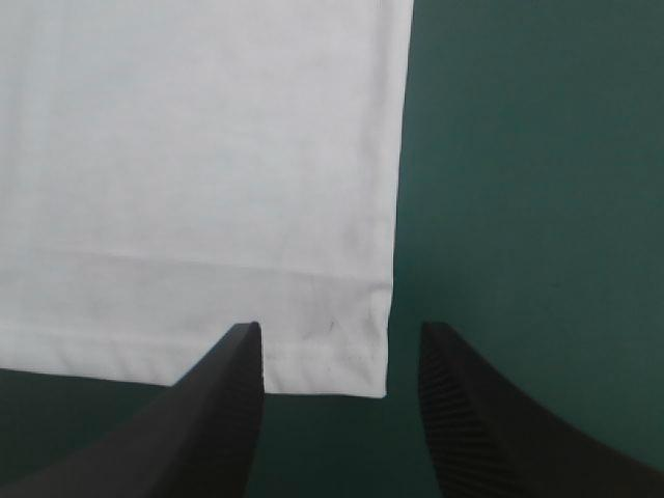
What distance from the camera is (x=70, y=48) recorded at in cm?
24.0

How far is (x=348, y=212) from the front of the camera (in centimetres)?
22.7

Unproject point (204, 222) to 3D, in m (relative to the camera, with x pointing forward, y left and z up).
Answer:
(0.228, 0.056, 0.001)

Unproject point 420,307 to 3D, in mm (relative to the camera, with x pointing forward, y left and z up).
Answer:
(226, -39, -37)

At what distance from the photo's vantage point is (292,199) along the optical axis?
22.7 cm

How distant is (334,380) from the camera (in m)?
0.22

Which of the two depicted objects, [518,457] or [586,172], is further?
[586,172]

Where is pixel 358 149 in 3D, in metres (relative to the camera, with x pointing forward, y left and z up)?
(0.231, -0.012, 0.034)

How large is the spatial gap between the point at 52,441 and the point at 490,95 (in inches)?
9.70

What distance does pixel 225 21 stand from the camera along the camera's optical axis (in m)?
0.24

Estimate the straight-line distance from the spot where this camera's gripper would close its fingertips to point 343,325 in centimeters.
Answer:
10.3

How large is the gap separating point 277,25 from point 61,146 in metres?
0.11

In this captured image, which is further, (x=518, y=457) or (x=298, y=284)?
(x=298, y=284)

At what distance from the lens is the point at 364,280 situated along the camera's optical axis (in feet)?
0.74

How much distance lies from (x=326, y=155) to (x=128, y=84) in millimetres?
97

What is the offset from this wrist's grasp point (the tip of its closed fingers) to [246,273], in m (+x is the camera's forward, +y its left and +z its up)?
(0.097, 0.038, 0.011)

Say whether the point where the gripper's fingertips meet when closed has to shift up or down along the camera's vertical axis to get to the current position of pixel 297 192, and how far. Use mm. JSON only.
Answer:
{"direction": "up", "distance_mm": 47}

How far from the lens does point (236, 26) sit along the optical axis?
23.8cm

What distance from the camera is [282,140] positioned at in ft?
0.76

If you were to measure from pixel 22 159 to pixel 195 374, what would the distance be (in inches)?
7.57

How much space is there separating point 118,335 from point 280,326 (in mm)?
72

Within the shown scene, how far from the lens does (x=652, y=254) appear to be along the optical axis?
0.729 feet

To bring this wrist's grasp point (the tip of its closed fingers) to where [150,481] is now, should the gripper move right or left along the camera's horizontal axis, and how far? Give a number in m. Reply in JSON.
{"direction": "left", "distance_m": 0.023}

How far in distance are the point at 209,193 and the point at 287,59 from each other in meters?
0.07

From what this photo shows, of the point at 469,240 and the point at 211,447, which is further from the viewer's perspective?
the point at 469,240
